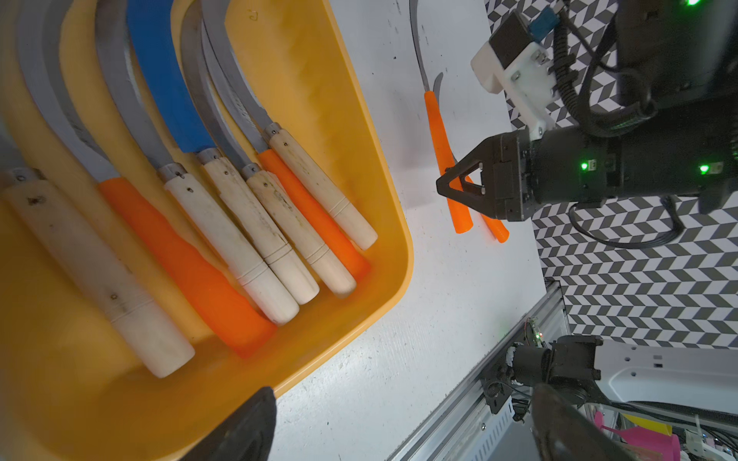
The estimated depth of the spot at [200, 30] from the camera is 20.7 cm.
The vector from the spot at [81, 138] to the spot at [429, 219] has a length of 34.6 cm.
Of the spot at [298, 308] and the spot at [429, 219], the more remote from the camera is the spot at [429, 219].
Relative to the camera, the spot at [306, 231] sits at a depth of 22.6 cm.
